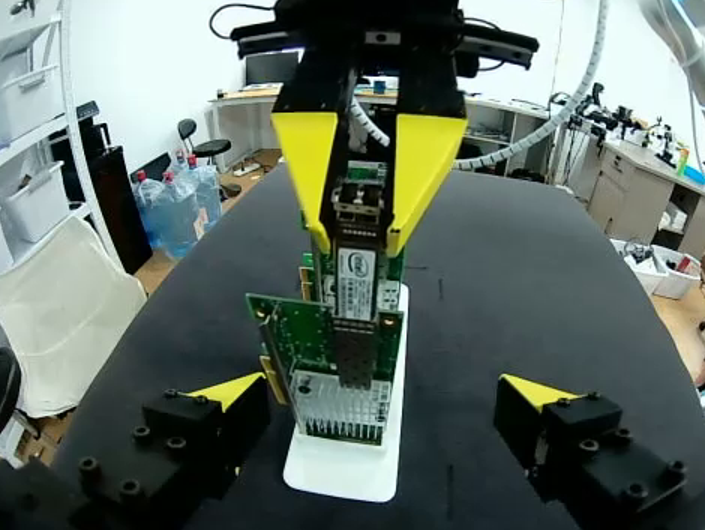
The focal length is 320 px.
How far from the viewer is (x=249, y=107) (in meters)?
2.940

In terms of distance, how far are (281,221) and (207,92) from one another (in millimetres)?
2596

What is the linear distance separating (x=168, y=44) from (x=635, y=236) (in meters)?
3.538

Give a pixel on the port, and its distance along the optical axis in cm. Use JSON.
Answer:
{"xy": [359, 355], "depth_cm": 11.8}

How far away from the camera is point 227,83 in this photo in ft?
8.173

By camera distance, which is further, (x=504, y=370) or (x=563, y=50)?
(x=563, y=50)

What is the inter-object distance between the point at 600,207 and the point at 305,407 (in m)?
2.205

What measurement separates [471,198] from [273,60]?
297.3 centimetres

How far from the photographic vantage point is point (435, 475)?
18.7 centimetres

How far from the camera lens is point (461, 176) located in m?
0.638

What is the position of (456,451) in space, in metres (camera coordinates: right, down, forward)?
(0.077, 0.143, 0.202)

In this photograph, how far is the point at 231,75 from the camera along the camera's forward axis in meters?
2.512

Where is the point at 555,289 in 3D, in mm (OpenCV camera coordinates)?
(261, 32, 346)

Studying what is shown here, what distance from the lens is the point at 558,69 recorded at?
6.521ft

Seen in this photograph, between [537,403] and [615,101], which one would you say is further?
[615,101]

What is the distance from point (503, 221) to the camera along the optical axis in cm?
48.3

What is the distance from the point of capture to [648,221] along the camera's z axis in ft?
4.273

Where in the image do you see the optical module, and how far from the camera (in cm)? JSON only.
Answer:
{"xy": [356, 272], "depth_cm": 9.4}

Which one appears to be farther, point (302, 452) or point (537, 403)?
point (302, 452)
